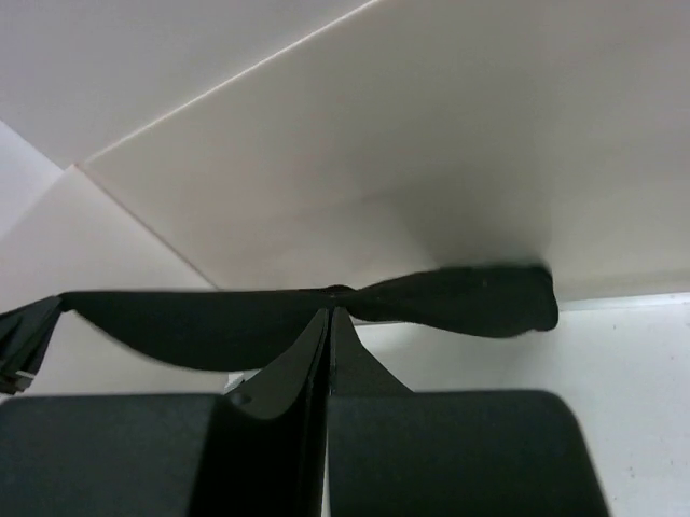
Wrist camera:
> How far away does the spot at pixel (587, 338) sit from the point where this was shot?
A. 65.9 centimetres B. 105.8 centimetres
A
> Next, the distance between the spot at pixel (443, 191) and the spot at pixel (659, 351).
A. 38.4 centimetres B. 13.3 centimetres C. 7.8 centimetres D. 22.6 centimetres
A
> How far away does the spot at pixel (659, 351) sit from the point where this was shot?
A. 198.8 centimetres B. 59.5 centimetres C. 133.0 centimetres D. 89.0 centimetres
B
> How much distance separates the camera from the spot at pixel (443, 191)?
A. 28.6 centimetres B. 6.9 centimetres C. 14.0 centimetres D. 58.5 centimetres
D
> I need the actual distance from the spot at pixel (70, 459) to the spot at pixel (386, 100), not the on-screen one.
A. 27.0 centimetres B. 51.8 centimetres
B
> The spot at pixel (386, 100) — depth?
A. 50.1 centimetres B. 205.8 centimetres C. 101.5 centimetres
A
